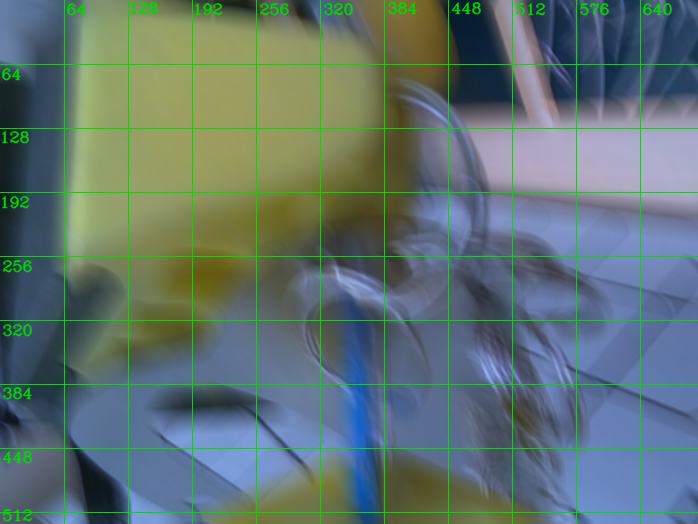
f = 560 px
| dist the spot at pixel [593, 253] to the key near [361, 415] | 53.2 centimeters |
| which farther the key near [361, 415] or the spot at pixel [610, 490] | the spot at pixel [610, 490] |
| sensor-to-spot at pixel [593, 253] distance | 54.7 centimeters |
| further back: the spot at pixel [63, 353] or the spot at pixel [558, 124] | the spot at pixel [558, 124] |
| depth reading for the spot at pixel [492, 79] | 62.7 centimeters |
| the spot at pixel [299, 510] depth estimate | 7.2 centimeters |
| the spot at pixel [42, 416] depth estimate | 8.9 centimeters |
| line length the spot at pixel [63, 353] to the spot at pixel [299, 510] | 3.7 centimeters |
